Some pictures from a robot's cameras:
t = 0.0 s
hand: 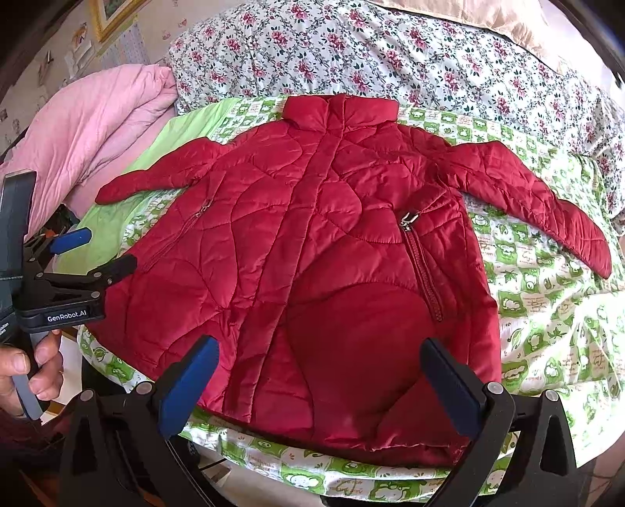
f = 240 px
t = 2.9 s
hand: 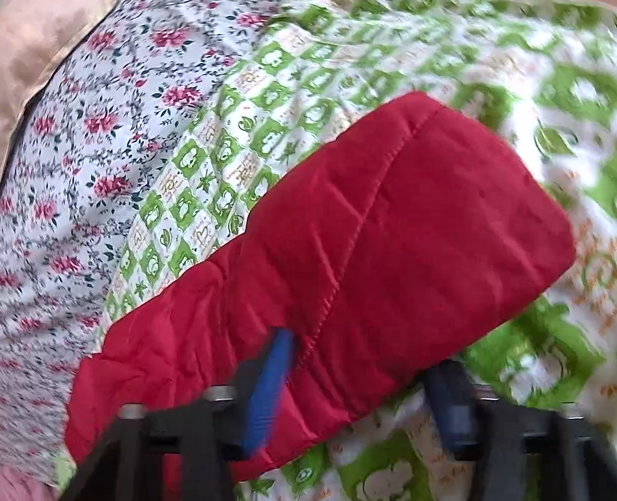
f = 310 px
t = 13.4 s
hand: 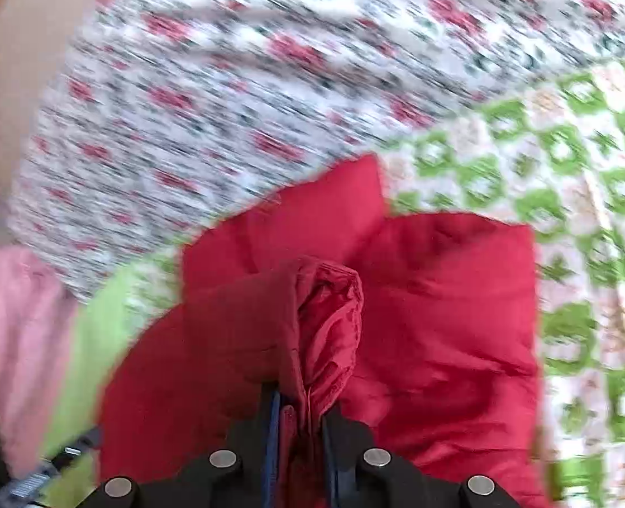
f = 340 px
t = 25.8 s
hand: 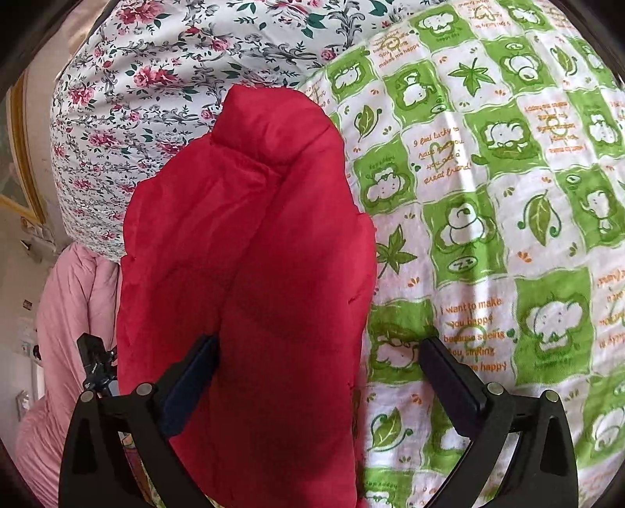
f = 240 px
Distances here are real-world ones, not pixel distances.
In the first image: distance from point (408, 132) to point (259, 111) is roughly 415 millimeters
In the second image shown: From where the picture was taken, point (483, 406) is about 63 millimeters away.
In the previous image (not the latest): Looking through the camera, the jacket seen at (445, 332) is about 167 millimeters away.
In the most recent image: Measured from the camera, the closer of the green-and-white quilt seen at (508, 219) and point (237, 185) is the green-and-white quilt seen at (508, 219).
